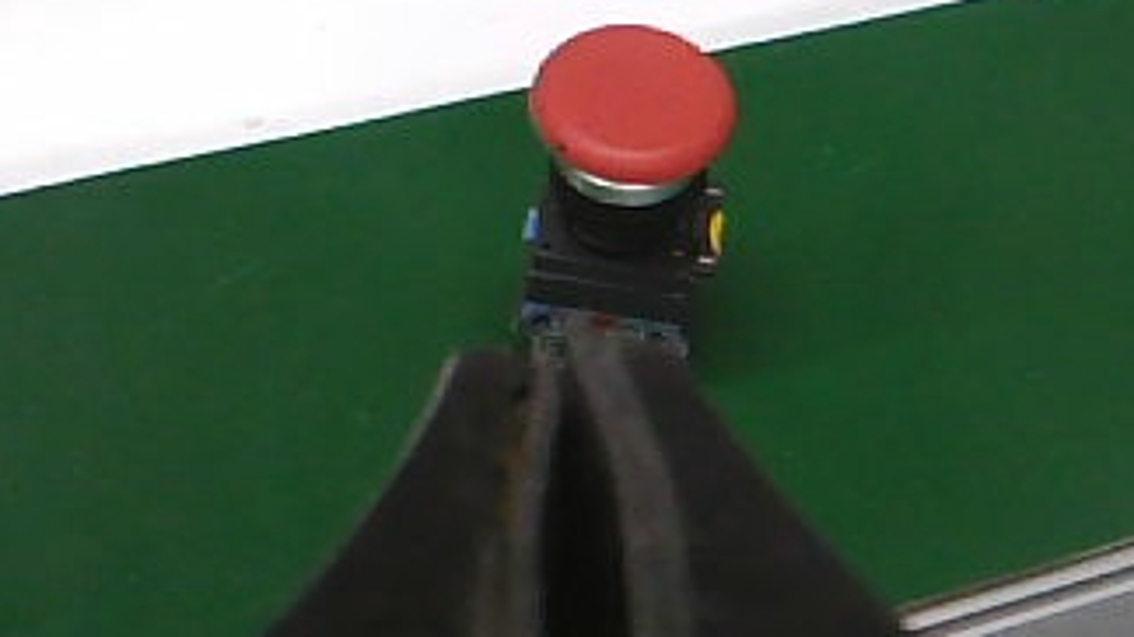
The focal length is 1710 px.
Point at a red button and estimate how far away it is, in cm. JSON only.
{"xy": [631, 106], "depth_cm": 31.3}
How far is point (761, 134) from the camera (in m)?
0.41
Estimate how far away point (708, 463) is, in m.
0.10
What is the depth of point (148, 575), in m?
0.33
